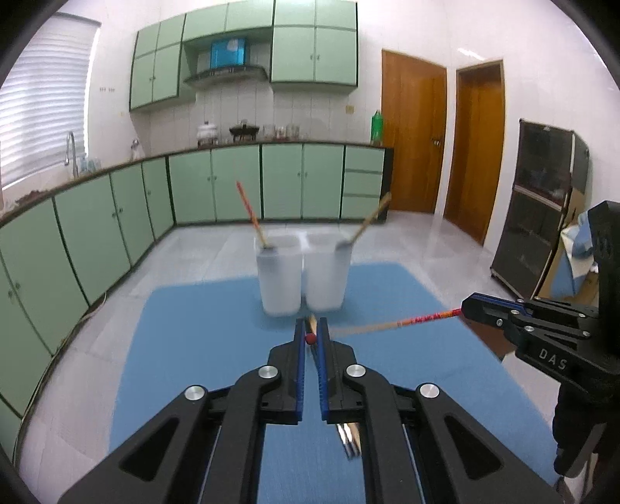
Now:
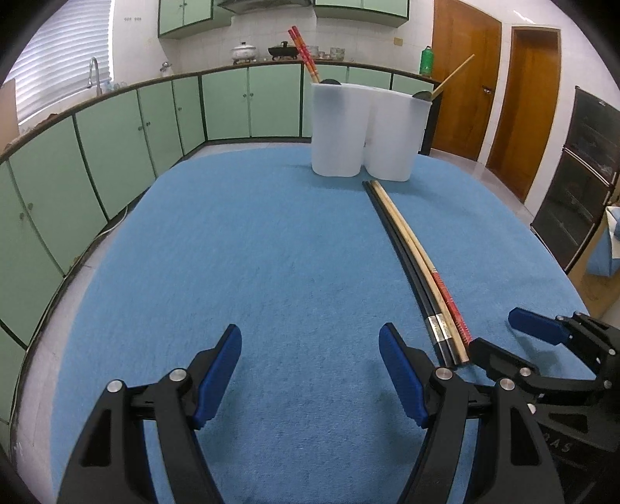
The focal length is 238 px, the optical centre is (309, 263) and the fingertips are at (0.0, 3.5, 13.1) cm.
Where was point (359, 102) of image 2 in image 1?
[292, 263]
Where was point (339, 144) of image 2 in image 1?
[280, 293]
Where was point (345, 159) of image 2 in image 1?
[286, 301]
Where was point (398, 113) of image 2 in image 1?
[325, 264]
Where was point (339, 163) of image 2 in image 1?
[283, 305]
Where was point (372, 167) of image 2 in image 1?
[310, 301]
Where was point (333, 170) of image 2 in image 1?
[278, 310]
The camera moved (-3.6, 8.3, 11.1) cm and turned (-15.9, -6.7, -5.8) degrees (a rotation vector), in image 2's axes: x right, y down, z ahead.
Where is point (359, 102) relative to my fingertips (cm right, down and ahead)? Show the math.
Match in image 1: (292, 263)
Lens distortion: too large to triangulate
Estimated depth ≈ 21.5 cm
Right of the camera ≈ 5.5 cm
Down from the camera ≈ -17.8 cm
From the fingertips = (right, down, depth) − fingertips = (5.5, -17.8, 21.5) − (0.0, 3.5, 13.1) = (5.5, -21.3, 8.4) cm
Is that point where the fingertips would close? no
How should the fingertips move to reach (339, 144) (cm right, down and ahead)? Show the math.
Match in image 1: (280, 293)
Lens distortion: too large to triangulate
Estimated depth ≈ 25.5 cm
Right of the camera ≈ 3.5 cm
Down from the camera ≈ -14.0 cm
From the fingertips = (right, down, depth) − fingertips = (3.5, -14.0, 25.5) − (0.0, 3.5, 13.1) = (3.5, -17.5, 12.4) cm
Is that point where the fingertips would close? no
